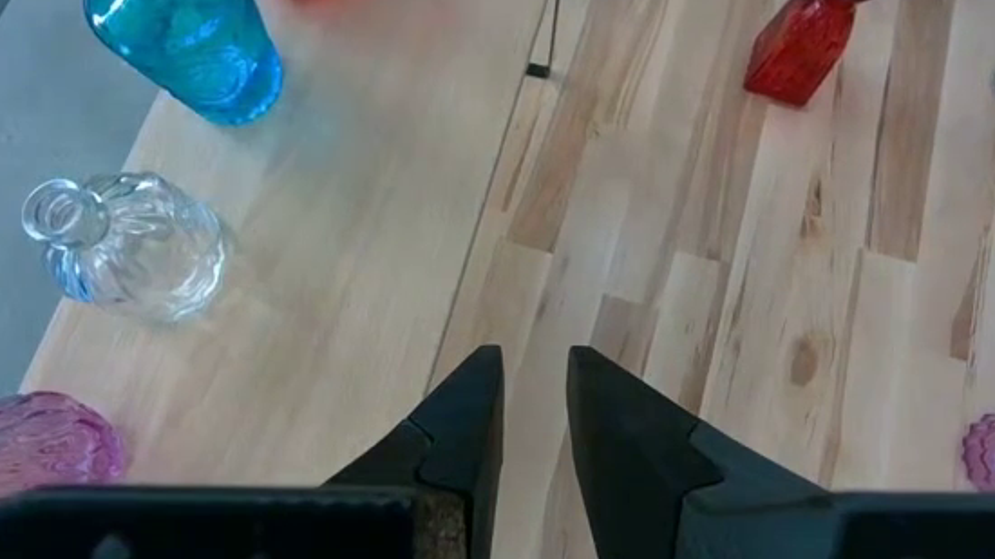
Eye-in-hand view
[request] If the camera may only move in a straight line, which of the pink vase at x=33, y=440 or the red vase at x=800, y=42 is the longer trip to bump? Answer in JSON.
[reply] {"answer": "the red vase"}
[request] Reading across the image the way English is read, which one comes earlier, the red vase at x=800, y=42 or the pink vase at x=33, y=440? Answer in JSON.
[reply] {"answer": "the pink vase"}
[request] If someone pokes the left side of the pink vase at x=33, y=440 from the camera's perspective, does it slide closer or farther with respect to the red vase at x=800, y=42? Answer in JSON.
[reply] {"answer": "closer"}
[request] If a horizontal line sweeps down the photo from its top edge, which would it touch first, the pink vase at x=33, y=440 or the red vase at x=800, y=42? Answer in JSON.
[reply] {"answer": "the red vase"}
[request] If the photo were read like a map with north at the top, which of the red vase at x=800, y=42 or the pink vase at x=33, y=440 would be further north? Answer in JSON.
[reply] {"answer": "the red vase"}
